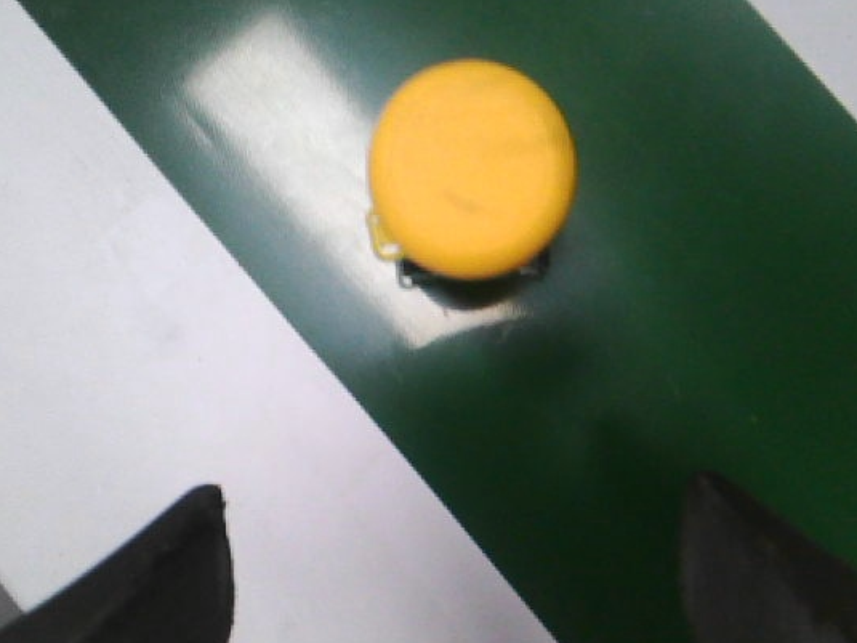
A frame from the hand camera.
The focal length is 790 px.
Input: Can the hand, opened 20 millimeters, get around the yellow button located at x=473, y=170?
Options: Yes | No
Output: No
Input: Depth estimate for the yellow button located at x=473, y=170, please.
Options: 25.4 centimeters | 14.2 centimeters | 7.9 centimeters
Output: 14.2 centimeters
